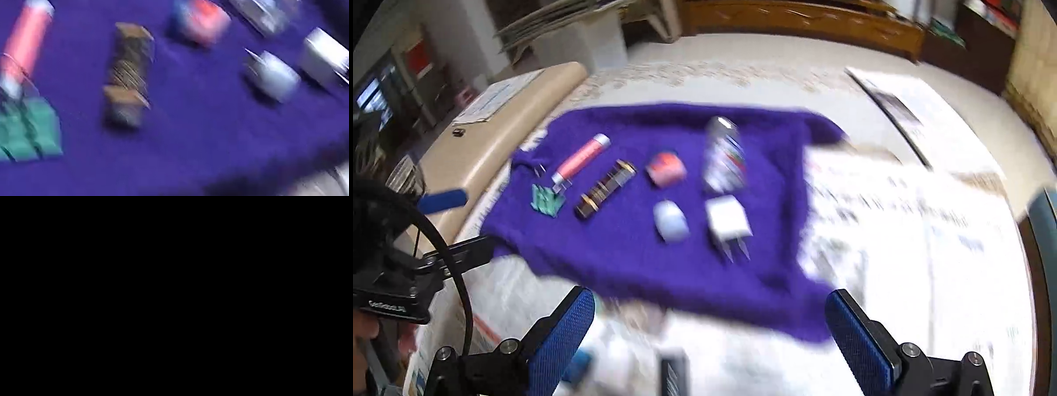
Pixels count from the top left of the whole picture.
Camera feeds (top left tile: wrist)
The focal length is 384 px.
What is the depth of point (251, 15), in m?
0.280
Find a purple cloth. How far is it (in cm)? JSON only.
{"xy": [148, 167], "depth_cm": 21.3}
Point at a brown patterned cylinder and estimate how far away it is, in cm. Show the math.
Position in the image: (130, 67)
Edge pixels: (107, 74), (146, 77)
Size in pixels = √((146 - 107)² + (77 - 74)²) = 39 px
True size ≈ 2.5 cm
Depth = focal length × true size / size in pixels = 384 × 2.5 / 39 = 24.6 cm
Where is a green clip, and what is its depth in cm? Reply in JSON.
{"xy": [18, 132], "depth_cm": 20.6}
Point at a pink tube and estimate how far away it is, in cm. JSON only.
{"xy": [27, 42], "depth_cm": 24.6}
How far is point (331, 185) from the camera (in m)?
0.215
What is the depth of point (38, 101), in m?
0.211
